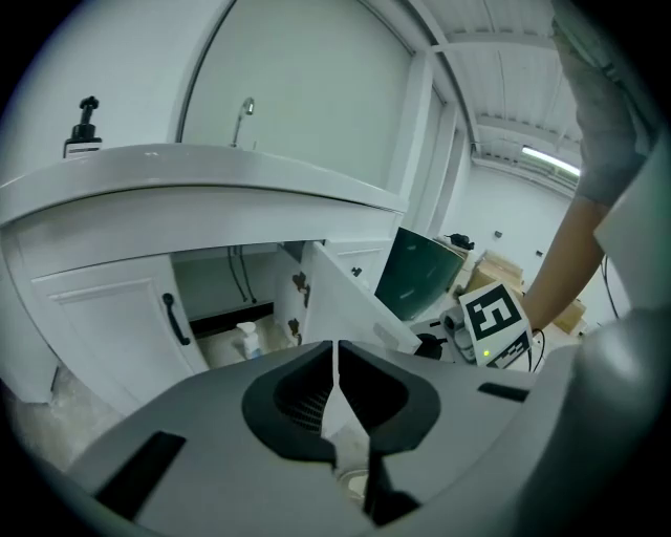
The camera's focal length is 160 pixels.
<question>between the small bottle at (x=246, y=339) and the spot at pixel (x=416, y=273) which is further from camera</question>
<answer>the spot at pixel (x=416, y=273)</answer>
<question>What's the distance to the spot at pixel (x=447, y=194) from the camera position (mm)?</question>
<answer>about 2363 millimetres</answer>
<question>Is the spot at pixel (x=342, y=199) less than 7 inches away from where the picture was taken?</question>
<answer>nope</answer>
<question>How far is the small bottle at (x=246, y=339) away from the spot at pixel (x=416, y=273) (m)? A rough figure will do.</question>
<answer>about 0.77 metres</answer>
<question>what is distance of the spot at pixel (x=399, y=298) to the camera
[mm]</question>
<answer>about 895 millimetres</answer>
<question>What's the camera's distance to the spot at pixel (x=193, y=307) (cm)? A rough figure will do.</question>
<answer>about 66 centimetres</answer>
